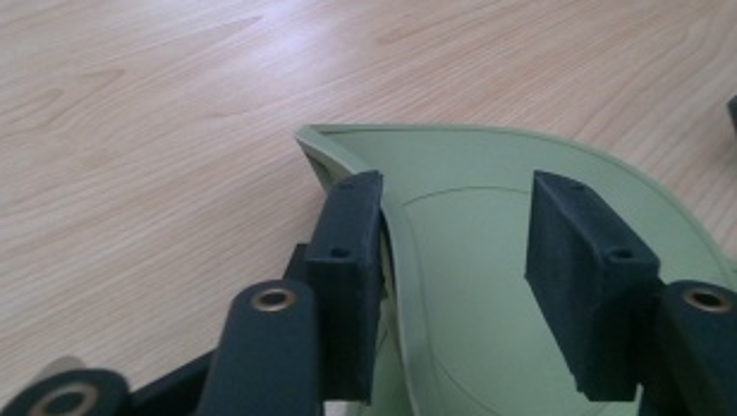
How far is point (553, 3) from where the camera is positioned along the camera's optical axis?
28.5 centimetres

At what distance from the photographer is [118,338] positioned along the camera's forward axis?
162 millimetres

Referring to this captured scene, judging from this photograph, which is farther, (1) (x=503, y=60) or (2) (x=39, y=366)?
(1) (x=503, y=60)

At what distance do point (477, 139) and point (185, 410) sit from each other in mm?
149

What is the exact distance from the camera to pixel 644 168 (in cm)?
21.1

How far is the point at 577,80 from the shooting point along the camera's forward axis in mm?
244

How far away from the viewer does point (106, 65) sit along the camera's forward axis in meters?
0.237

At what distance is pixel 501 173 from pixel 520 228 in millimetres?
23

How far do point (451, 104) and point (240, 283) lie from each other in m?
0.120

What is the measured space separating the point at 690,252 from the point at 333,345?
0.488 feet

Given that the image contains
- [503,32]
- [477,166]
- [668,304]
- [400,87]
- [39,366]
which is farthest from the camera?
[503,32]

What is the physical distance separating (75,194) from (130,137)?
31 millimetres

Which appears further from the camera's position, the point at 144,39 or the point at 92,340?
the point at 144,39

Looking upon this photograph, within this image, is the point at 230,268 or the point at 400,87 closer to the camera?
the point at 230,268

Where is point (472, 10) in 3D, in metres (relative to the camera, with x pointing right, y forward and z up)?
(0.057, 0.276, 0.108)

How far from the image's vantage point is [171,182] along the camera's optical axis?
19.8 centimetres

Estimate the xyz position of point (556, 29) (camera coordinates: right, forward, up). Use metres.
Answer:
(0.101, 0.269, 0.096)

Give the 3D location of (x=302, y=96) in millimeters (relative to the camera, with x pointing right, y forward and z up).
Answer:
(-29, 229, 49)

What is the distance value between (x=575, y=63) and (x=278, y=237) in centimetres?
17.3

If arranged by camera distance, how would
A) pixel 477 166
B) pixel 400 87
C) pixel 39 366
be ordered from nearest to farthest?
pixel 39 366
pixel 477 166
pixel 400 87

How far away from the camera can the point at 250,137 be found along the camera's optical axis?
21.3cm

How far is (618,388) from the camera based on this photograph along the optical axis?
0.242ft

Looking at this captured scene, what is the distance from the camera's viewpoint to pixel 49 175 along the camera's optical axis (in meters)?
0.198
